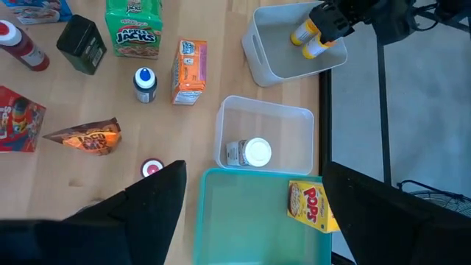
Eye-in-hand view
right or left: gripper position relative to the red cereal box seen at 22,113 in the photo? Right
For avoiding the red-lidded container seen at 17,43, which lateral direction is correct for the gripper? Right
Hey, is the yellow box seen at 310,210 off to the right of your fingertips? Yes
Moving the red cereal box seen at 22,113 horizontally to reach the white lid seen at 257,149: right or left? Right
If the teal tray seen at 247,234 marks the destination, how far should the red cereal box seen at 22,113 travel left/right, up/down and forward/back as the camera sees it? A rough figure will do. 0.31 m right, then 0.22 m down, then 0.15 m forward
